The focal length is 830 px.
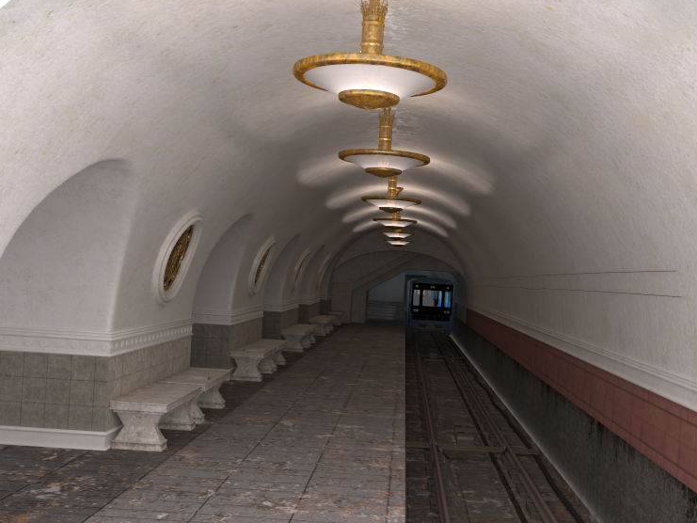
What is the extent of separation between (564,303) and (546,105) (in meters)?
5.83

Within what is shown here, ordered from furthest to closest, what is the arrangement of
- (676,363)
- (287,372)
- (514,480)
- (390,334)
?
1. (390,334)
2. (287,372)
3. (514,480)
4. (676,363)

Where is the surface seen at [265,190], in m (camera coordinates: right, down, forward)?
(-1.26, -1.08, 12.88)

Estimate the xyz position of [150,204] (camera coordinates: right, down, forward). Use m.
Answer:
(-2.04, -0.58, 8.72)

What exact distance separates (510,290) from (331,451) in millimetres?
10975

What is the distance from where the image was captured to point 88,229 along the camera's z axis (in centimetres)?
858

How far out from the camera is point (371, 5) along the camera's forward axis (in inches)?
214

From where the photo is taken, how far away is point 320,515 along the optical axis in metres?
6.74

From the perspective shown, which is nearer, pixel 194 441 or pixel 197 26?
pixel 197 26

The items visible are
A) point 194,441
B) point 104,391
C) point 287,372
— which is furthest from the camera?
point 287,372

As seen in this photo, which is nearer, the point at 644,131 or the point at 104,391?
the point at 644,131

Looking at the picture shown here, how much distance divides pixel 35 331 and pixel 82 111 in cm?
356

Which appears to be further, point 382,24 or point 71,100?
point 71,100

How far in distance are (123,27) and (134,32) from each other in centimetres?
15

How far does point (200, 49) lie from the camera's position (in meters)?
6.48

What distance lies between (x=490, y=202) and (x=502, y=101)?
6.85 m

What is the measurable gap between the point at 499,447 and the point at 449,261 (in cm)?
1867

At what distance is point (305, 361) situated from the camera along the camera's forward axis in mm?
18592

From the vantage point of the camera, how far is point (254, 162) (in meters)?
10.9

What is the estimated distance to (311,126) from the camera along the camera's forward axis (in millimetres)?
10558

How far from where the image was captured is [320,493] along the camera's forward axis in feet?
24.4

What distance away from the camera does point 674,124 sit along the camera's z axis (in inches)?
223

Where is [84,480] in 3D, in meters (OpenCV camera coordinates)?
(-2.35, 1.95, 7.53)
